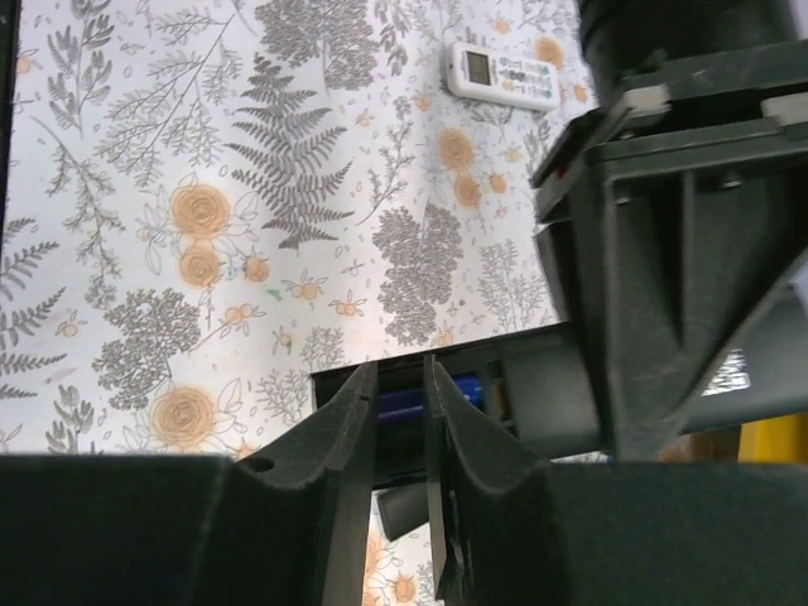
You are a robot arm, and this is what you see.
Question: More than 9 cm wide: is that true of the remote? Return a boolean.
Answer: False

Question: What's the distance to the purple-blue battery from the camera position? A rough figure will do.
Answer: I'd estimate 15 cm.

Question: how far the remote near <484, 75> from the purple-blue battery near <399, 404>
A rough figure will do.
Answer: Roughly 41 cm.

